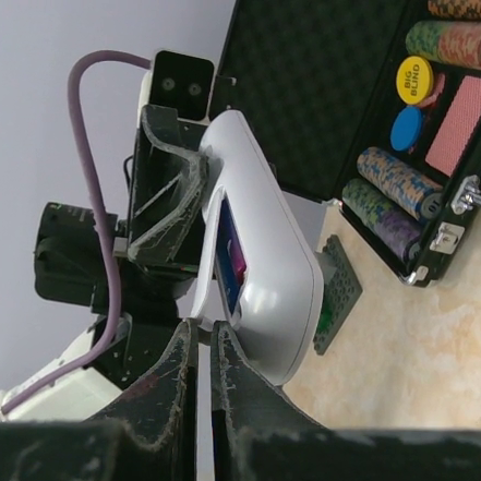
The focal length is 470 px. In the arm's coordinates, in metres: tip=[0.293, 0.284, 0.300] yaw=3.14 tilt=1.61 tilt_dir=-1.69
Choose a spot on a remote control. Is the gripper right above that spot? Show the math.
Remote control: at (265, 240)
Spot straight below the gripper: right of the picture
Offset right in the picture ≈ 0.030 m, ignoring height (the point only appears left of the landing spot because of the viewpoint)
Offset up in the picture ≈ 0.013 m
Picture right, in the arm's axes = (cos(yaw), sin(yaw)) = (cos(3.14), sin(3.14)) = (-1.000, 0.002)
Picture up, in the arm's axes = (-sin(yaw), cos(yaw)) = (-0.002, -1.000)
Move = offset right · picture right + offset up · picture up = 0.030 · (-1.000, 0.002) + 0.013 · (-0.002, -1.000) = (-0.030, -0.013) m
Target = tip + move = (0.293, 0.284) + (-0.030, -0.013) = (0.263, 0.271) m
Distance to move = √((-0.030)² + (-0.013)²) = 0.033 m
Lined up (within 0.02 m)? 0.033 ≥ 0.02, so no
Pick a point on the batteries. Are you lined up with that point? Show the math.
Batteries: at (231, 257)
Spot straight below the gripper: right of the picture
Offset right in the picture ≈ 0.012 m, ignoring height (the point only appears left of the landing spot because of the viewpoint)
Offset up in the picture ≈ 0.022 m
Picture right, in the arm's axes = (cos(yaw), sin(yaw)) = (cos(3.14), sin(3.14)) = (-1.000, 0.002)
Picture up, in the arm's axes = (-sin(yaw), cos(yaw)) = (-0.002, -1.000)
Move = offset right · picture right + offset up · picture up = 0.012 · (-1.000, 0.002) + 0.022 · (-0.002, -1.000) = (-0.012, -0.022) m
Target = tip + move = (0.293, 0.284) + (-0.012, -0.022) = (0.281, 0.262) m
Distance to move = √((-0.012)² + (-0.022)²) = 0.025 m
Lined up (within 0.02 m)? 0.025 ≥ 0.02, so no
